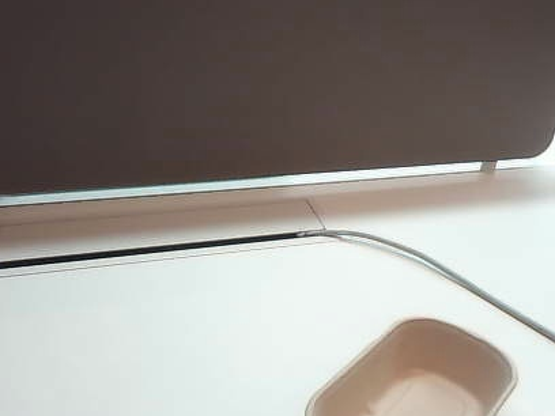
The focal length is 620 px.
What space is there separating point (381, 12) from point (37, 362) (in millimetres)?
535

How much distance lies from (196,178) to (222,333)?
27.6 centimetres

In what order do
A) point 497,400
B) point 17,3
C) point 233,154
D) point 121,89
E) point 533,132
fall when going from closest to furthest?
point 497,400 → point 17,3 → point 121,89 → point 233,154 → point 533,132

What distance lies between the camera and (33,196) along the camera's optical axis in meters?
0.790

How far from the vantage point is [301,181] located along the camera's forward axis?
2.903 ft

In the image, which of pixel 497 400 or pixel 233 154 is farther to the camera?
pixel 233 154

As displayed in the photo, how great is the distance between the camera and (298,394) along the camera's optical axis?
521 mm

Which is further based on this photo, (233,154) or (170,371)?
(233,154)

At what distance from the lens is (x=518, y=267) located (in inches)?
28.32

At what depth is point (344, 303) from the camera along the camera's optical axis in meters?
0.635

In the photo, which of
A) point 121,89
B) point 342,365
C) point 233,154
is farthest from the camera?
point 233,154

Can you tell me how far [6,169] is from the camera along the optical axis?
0.738 m

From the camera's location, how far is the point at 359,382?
0.497 metres

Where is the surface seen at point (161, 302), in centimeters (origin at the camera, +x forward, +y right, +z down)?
(62.2, -11.5, 9.4)

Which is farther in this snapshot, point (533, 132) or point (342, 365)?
point (533, 132)

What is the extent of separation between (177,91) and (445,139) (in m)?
0.387

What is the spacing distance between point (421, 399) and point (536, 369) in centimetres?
12.9

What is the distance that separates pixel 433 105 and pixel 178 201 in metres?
0.368

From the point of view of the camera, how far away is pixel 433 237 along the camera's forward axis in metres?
0.766

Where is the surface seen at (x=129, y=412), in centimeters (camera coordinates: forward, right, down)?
(49.8, -11.6, 16.2)

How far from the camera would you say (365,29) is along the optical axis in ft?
2.474

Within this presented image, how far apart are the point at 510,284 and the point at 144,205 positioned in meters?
0.453

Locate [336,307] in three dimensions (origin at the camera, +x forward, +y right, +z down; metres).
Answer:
(0.629, 0.061, 0.103)
